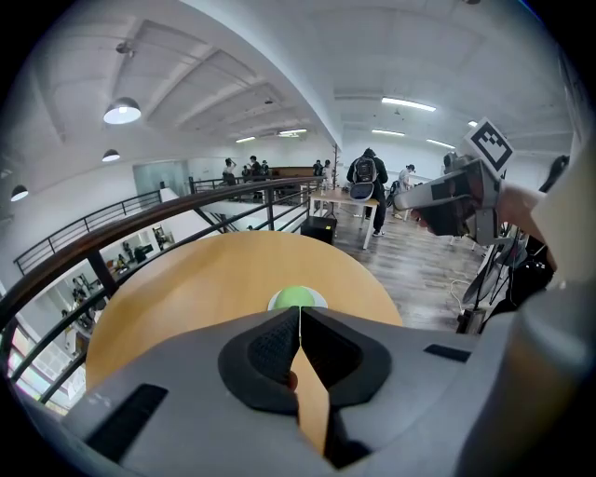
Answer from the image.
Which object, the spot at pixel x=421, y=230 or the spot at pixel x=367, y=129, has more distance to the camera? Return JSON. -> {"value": "spot at pixel x=367, y=129"}
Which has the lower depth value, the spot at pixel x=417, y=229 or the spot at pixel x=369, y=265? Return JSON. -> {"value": "spot at pixel x=369, y=265"}
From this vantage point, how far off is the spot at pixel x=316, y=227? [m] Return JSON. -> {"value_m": 1.60}
